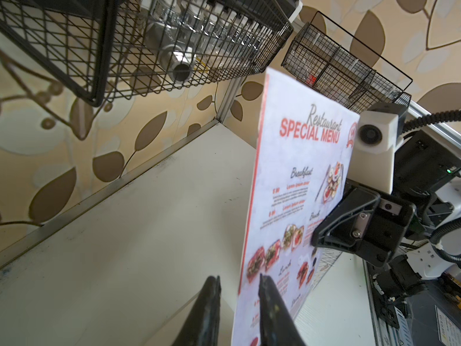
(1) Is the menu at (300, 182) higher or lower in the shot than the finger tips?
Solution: Higher.
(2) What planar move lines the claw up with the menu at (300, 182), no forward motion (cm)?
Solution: 3.7 cm to the right, 3.0 cm up.
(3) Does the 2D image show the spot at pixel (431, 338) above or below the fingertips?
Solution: Below.
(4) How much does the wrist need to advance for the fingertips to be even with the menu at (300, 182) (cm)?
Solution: 4.3 cm.
